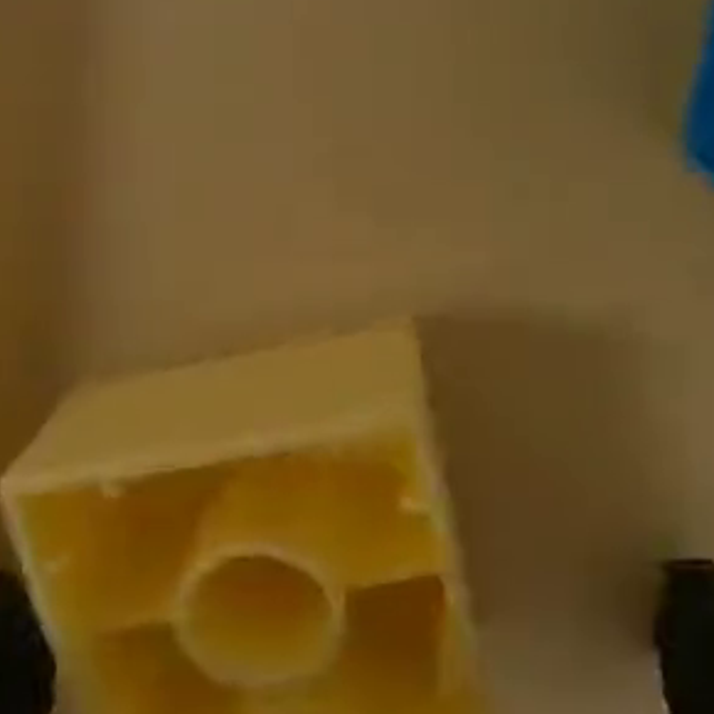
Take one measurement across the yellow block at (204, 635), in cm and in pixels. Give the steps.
Real size ≈ 3.2 cm
Opposite edges: (61, 664), (461, 584)
Apparent size = √((461 − 61)² + (664 − 584)²) = 408 px
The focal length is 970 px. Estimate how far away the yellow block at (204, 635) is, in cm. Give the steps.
Depth = focal length × real size ÷ apparent size = 970 × 3.2 ÷ 408 = 7.6 cm
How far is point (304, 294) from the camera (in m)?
0.094
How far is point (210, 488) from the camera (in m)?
0.081
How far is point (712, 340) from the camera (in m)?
0.095
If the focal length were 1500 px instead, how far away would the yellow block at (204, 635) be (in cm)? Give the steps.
Depth = focal length × real size ÷ apparent size = 1500 × 3.2 ÷ 408 = 11.8 cm
